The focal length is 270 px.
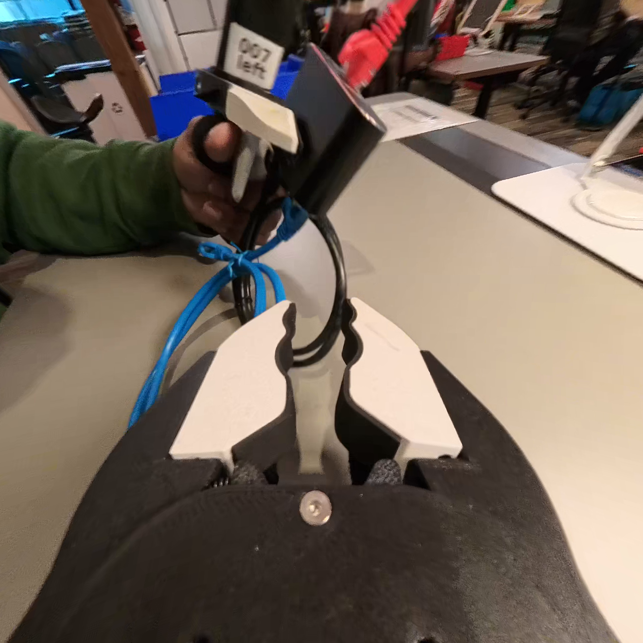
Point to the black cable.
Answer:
[341,278]

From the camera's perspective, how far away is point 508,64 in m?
1.790

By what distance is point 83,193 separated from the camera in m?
0.282

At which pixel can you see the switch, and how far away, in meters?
(330,132), 0.122 meters

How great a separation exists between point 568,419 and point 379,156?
45.0 cm

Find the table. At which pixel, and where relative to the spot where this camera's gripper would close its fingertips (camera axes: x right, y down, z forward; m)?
(452, 278), offset (0.127, -0.033, 0.116)

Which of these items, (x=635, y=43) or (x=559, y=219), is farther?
(x=635, y=43)

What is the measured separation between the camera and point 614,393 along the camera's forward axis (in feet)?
0.588

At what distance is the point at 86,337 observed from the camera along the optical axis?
246mm

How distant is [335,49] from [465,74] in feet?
2.889

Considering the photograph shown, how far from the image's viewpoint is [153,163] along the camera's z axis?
0.874ft

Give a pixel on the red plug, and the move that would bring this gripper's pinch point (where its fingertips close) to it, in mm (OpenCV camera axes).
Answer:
[365, 52], offset (20, -110, -25)

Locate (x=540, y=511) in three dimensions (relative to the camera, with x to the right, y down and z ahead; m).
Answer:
(0.043, 0.037, 0.053)

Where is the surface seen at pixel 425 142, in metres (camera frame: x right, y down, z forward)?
(0.186, -0.322, 0.484)

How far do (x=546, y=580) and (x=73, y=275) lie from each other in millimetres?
427

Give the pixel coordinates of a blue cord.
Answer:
(195, 313)

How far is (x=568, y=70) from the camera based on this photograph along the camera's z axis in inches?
111.88

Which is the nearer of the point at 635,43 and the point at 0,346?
the point at 0,346

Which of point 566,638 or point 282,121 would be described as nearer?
point 566,638

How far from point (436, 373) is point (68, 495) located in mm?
225

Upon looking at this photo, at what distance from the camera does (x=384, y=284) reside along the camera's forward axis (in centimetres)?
26.2

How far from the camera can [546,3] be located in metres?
3.546
